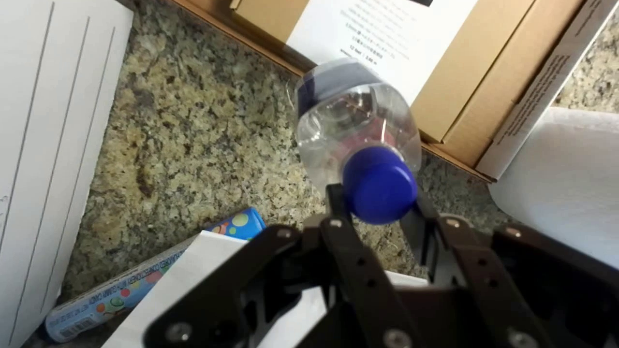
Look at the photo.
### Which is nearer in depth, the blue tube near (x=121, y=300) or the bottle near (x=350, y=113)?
The closer one is the bottle.

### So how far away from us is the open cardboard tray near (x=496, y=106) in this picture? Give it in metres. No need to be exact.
Its depth is about 0.37 metres.

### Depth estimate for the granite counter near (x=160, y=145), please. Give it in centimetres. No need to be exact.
Approximately 34 centimetres.

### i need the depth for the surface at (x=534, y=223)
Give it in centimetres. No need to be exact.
I'd estimate 35 centimetres.

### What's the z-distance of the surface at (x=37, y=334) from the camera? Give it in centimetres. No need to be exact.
Depth: 34 centimetres.

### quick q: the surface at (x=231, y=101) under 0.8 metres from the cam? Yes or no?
yes

